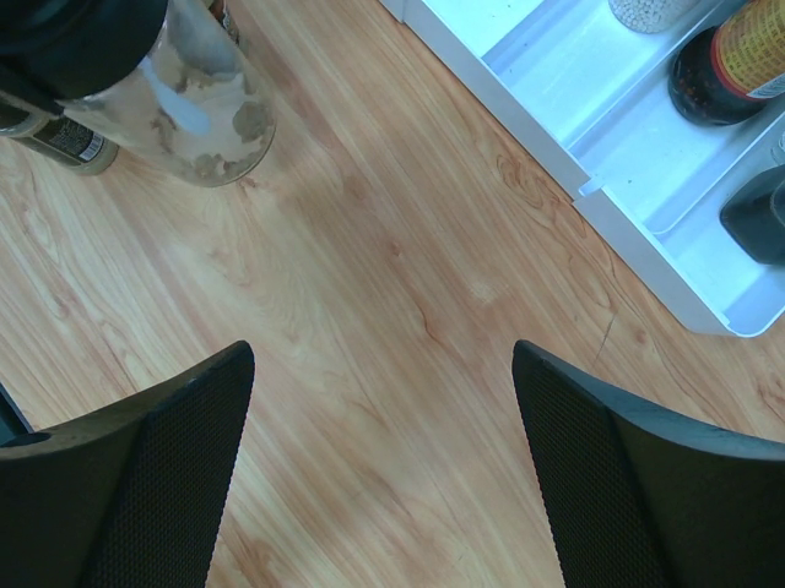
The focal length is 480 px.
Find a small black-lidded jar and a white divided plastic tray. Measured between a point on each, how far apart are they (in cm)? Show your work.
Small black-lidded jar: pixel (753, 214), depth ≈ 30.7 cm
White divided plastic tray: pixel (577, 85), depth ≈ 33.1 cm
Offset across the image ≈ 14.3 cm
Depth offset = 33.1 - 30.7 = 2.4 cm
Distance = √(offset across the image² + depth offset²) = √(14.3² + 2.4²) = 14.5 cm
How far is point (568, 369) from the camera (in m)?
0.118
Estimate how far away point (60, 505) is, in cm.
6.2
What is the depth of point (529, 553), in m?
0.319
